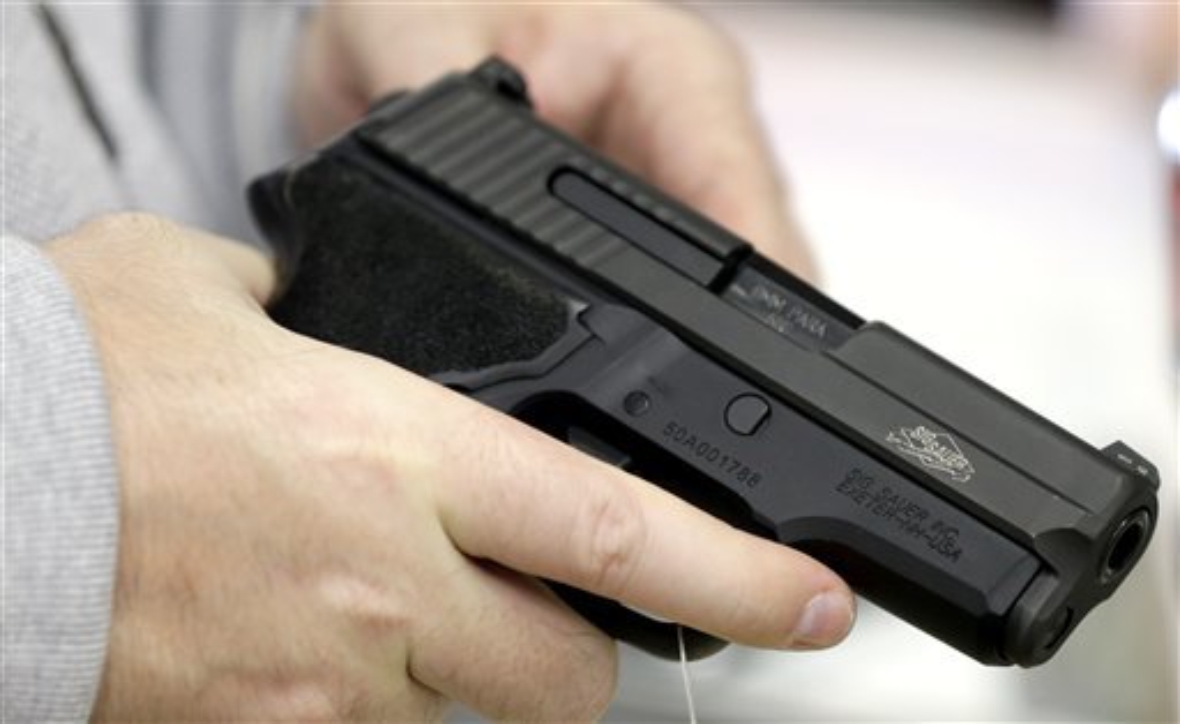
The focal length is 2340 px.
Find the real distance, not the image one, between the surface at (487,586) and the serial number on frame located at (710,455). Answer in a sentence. The estimated distance from the serial number on frame located at (710,455) to the surface at (487,586) is 4.9 cm.
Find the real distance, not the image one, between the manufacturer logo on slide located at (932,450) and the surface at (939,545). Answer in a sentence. The estimated distance from the surface at (939,545) to the manufacturer logo on slide located at (932,450) is 2.1 cm.
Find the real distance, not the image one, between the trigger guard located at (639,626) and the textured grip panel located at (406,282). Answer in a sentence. The estimated distance from the textured grip panel located at (406,282) to the trigger guard located at (639,626) is 8.7 cm.
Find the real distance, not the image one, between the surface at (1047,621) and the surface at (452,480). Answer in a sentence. The estimated distance from the surface at (452,480) to the surface at (1047,621) is 10.9 cm.
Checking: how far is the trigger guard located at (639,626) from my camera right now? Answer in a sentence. The estimated depth of the trigger guard located at (639,626) from the camera is 45.1 cm.
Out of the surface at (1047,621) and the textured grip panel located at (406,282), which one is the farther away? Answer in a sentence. Of the two, the surface at (1047,621) and the textured grip panel located at (406,282), the farther is the textured grip panel located at (406,282).
